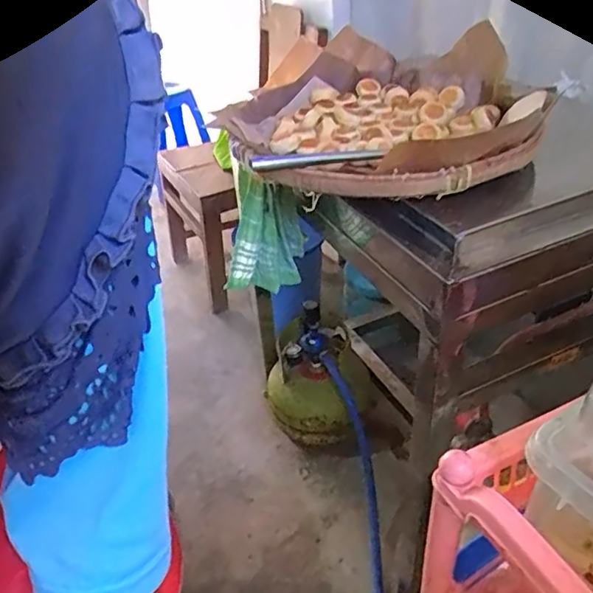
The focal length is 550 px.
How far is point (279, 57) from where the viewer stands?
1769 millimetres

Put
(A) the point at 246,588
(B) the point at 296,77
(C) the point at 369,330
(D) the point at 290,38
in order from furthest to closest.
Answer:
(D) the point at 290,38, (C) the point at 369,330, (A) the point at 246,588, (B) the point at 296,77

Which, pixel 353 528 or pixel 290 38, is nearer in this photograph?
pixel 353 528

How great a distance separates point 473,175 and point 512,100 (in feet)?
0.767

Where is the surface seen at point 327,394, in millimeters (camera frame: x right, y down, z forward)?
(72, 225, 1278)

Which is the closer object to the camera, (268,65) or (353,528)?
(353,528)

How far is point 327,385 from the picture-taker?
4.205ft

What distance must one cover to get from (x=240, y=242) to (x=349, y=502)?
654 millimetres

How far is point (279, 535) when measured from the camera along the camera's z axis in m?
1.215

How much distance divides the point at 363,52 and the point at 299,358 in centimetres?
65.6

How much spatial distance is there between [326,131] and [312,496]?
826 millimetres

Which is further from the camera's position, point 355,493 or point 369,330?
point 369,330

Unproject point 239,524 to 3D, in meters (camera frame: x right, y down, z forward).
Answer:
(-0.128, 0.512, 1.245)

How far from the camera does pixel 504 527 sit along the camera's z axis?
0.329 m

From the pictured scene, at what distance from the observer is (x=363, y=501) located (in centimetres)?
119.8

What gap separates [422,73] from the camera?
3.161 feet

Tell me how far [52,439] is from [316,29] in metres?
1.626

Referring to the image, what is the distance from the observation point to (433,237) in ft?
2.110

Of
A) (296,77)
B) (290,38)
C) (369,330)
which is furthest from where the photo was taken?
(290,38)

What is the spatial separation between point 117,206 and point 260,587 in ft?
3.612

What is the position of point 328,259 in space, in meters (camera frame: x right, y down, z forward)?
(0.110, -0.125, 1.898)

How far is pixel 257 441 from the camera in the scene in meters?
1.375

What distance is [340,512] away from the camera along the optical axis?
3.980ft
